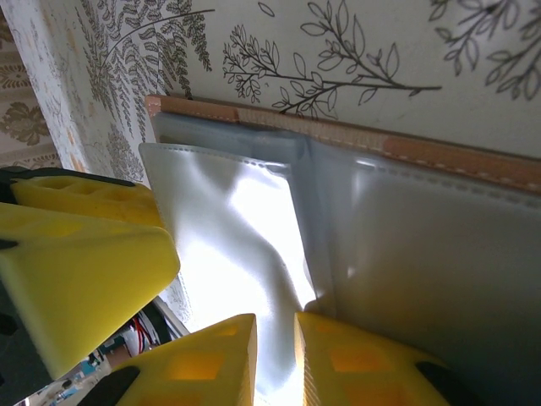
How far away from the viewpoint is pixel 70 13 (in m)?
0.19

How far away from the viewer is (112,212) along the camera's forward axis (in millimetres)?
111

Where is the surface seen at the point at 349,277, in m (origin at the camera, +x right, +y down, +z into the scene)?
(0.018, 0.018, 0.078)

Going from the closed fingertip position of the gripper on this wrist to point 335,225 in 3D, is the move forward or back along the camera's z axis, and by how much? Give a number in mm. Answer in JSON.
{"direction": "back", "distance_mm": 18}

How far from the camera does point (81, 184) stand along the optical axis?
0.396ft

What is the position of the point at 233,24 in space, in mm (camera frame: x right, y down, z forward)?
(-10, -44, 82)

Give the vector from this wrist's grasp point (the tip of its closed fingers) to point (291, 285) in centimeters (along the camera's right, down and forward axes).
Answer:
(0.4, -1.2, 0.2)

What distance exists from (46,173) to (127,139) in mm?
69

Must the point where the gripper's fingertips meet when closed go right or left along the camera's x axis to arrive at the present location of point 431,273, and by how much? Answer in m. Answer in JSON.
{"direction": "right", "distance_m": 0.028}

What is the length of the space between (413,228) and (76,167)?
1.416 ft

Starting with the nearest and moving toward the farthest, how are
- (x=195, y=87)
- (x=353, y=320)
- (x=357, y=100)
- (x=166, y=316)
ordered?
(x=357, y=100) < (x=353, y=320) < (x=195, y=87) < (x=166, y=316)

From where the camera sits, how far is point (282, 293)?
100mm

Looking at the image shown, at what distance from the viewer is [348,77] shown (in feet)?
0.20

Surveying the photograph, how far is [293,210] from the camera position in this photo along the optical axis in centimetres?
8.1

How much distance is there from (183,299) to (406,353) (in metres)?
0.18

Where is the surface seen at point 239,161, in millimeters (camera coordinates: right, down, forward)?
(-9, -11, 88)

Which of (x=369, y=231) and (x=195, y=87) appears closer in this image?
(x=369, y=231)

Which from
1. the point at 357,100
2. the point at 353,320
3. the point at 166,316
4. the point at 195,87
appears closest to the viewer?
the point at 357,100

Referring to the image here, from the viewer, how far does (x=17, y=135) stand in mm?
524

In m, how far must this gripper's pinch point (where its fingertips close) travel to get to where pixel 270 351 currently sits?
0.03

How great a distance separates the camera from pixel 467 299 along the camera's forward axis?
0.190 ft

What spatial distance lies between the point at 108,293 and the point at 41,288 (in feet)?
0.05

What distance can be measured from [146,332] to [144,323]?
0.046ft

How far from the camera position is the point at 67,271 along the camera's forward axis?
0.08 meters

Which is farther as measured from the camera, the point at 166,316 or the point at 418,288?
the point at 166,316

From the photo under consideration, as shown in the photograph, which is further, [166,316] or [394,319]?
[166,316]

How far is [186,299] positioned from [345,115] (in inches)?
7.06
